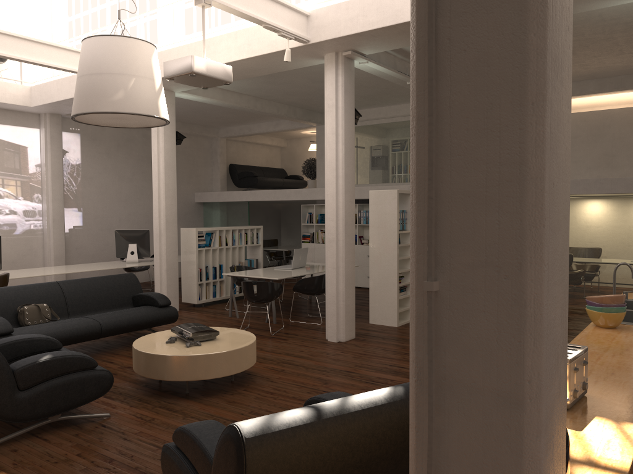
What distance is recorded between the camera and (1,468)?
4.91 m

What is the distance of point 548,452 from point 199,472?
256 centimetres

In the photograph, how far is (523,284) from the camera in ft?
5.04

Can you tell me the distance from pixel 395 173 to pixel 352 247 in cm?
693

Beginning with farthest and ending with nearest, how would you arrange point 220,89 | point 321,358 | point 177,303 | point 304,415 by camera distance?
1. point 220,89
2. point 177,303
3. point 321,358
4. point 304,415

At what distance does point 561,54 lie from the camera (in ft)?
5.41

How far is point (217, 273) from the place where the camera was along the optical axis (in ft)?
44.3

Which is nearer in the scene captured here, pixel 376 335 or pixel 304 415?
pixel 304 415

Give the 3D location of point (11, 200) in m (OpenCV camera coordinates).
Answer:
(-8.06, -0.96, 14.49)

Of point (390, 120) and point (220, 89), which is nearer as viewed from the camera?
point (220, 89)

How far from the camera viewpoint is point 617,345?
14.9ft

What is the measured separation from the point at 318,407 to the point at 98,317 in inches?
262

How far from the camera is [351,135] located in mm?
9583

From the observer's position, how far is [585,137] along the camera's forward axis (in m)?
13.4

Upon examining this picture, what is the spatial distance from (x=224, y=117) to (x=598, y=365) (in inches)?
605

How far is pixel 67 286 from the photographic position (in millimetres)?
9369

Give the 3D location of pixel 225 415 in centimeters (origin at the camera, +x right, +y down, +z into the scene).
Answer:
(-102, 201, 616)

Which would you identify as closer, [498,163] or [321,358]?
[498,163]

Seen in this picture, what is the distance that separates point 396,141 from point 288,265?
5.37m

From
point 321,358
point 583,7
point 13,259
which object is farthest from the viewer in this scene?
point 13,259

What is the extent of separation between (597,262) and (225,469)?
11682mm

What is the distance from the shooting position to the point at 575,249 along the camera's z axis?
12.7 metres

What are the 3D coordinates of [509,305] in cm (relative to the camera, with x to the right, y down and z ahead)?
(55, 19, 156)
